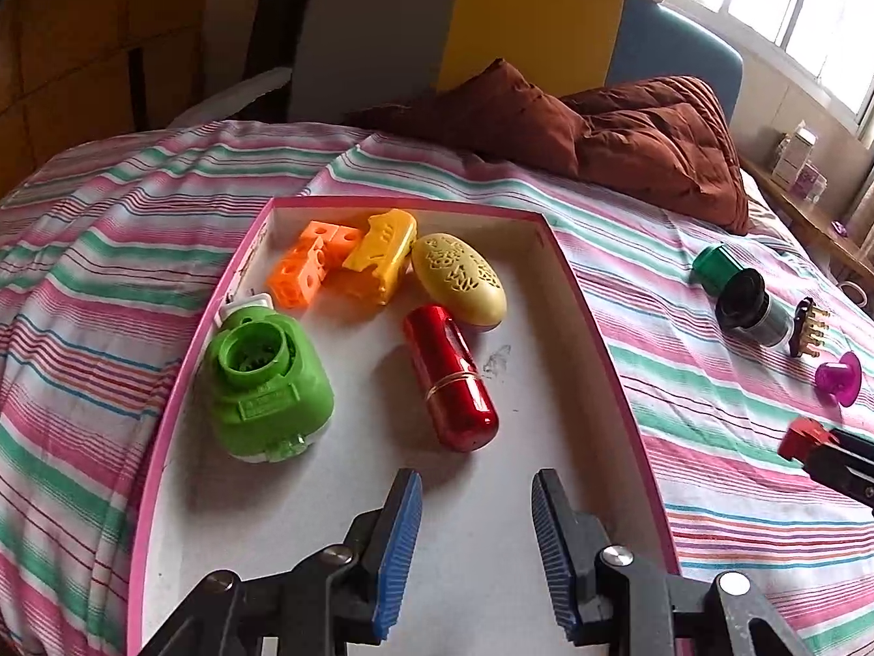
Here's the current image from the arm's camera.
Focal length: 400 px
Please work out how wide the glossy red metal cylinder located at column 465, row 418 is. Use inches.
approximately 1.0 in
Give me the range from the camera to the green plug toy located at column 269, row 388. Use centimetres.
approximately 12.9 cm
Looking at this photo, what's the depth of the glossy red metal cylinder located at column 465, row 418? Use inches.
approximately 6.1 in
